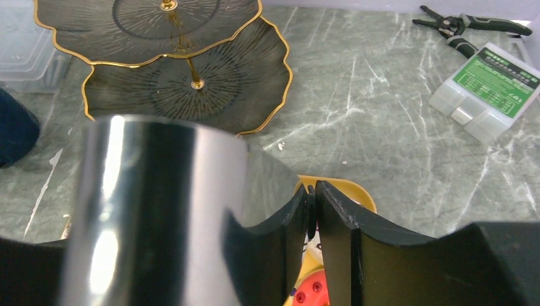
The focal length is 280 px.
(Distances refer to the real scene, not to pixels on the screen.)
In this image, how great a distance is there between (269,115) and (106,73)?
0.700 feet

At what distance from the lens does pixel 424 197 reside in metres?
0.304

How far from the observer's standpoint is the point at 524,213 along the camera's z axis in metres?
0.297

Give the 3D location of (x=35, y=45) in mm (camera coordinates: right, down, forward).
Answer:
(-299, -132, 342)

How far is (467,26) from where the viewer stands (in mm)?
422

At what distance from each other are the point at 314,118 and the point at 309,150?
0.047 metres

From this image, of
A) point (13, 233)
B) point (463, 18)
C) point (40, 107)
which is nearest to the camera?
point (13, 233)

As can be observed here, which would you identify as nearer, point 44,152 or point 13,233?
point 13,233

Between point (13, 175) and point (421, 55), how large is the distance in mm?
543

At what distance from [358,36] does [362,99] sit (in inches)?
4.66

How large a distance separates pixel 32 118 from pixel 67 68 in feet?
0.303

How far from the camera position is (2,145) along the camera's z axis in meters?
0.291

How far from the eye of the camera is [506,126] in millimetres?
301

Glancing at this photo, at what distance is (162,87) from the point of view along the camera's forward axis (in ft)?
1.181

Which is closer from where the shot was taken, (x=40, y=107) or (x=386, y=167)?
(x=386, y=167)

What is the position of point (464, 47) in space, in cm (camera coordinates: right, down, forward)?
(27.4, -15.0, 39.5)

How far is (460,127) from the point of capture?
1.132 ft

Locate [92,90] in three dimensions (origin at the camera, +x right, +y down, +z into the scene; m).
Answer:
(-0.214, -0.071, 0.321)

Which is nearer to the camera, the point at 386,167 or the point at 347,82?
the point at 386,167

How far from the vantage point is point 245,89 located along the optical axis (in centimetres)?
35.2

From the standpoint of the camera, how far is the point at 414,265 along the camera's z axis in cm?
4.6

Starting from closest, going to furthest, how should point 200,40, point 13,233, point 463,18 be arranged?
1. point 200,40
2. point 13,233
3. point 463,18

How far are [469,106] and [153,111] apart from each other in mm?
378
